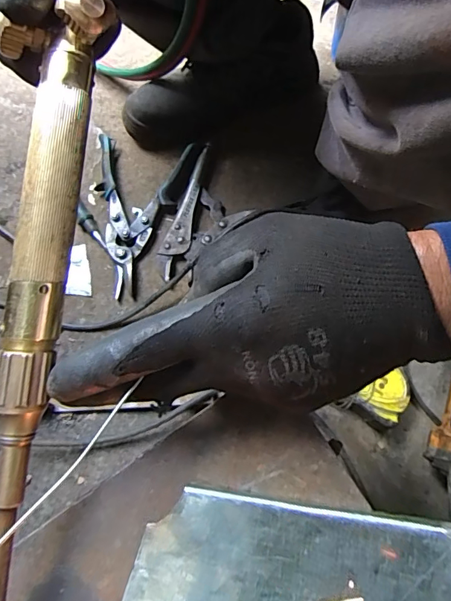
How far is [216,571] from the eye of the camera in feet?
0.791

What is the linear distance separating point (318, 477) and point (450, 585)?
0.073 meters

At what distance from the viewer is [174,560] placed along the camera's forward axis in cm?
24.1

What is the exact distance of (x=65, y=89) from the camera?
20.7 cm

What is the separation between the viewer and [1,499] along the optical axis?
0.211 m

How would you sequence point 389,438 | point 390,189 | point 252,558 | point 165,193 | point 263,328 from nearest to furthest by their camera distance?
point 263,328 < point 252,558 < point 390,189 < point 389,438 < point 165,193

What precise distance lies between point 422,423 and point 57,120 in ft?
1.574

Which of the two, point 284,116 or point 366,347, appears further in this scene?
point 284,116

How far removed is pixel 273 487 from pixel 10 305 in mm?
166

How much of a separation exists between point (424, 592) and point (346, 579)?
0.122 feet

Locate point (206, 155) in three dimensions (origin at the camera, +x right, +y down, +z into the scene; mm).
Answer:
(-27, -208, 587)

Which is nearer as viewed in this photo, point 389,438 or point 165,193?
point 389,438

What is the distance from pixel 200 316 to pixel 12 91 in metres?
0.654

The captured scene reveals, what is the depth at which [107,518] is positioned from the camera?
0.253m

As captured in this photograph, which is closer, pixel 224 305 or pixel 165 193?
pixel 224 305

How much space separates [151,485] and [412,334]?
158 mm

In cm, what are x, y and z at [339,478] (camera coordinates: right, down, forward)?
(6.2, 9.2, 25.7)

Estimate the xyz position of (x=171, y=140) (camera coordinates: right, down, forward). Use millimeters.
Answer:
(-78, -231, 587)

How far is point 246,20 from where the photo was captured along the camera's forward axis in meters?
0.475

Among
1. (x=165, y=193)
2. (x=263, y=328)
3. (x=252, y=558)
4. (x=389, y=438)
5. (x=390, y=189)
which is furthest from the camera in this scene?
(x=165, y=193)

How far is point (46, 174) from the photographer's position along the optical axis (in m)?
0.205

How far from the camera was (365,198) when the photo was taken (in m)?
0.433

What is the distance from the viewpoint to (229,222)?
0.558 meters
